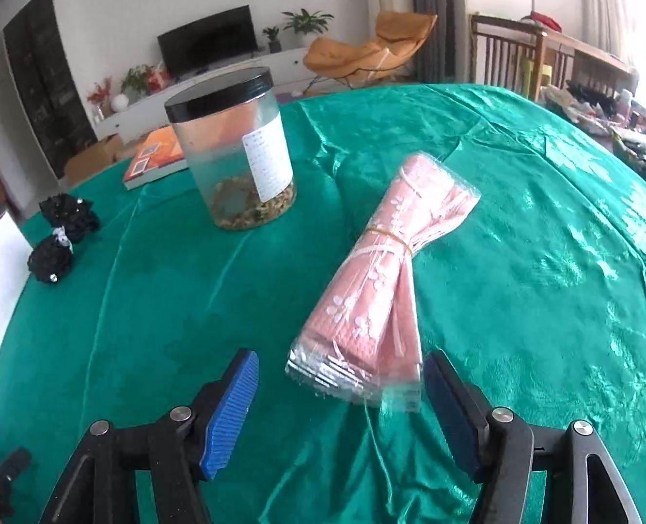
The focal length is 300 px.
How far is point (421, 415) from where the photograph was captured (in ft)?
0.408

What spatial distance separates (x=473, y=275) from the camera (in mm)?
177

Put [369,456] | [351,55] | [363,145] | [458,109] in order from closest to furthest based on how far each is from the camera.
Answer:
[369,456]
[363,145]
[458,109]
[351,55]

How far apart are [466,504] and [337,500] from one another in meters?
0.059

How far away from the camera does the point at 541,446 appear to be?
55 millimetres

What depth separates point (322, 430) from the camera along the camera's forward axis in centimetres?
12.8

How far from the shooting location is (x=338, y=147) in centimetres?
32.1

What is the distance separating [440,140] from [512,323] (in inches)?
9.58

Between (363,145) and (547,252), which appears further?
(363,145)

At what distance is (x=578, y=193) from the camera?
21.6 centimetres

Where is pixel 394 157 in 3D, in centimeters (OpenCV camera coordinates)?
(7.2, -10.9, 28.9)

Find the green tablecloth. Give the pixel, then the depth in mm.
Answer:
(536, 256), 177 mm

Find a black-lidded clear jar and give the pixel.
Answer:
[233, 149]

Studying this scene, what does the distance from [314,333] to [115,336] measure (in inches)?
6.76

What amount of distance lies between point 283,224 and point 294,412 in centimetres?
14.8

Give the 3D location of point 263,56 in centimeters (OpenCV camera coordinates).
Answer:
(-53.3, -177.4, 211.0)

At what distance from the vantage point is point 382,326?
0.132 m

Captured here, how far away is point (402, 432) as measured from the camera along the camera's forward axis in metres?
0.120

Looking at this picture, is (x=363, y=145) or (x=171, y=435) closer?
(x=171, y=435)
